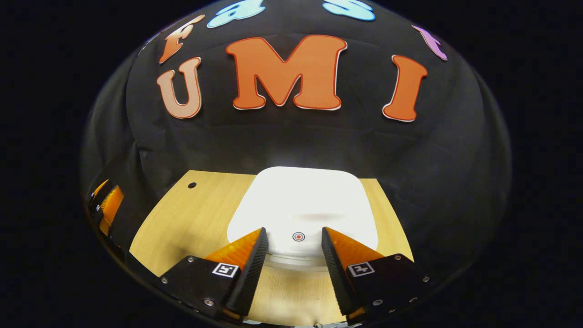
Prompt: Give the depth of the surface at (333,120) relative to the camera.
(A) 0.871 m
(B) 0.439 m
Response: B

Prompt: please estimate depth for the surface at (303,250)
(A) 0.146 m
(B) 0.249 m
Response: A

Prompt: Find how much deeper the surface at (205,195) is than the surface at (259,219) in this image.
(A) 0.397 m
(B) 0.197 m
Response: A

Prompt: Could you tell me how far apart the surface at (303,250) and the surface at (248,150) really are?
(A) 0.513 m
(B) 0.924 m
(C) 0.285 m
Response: A

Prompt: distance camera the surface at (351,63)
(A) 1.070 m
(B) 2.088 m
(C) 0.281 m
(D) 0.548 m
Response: C

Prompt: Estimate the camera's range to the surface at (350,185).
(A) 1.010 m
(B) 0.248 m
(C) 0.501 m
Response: B

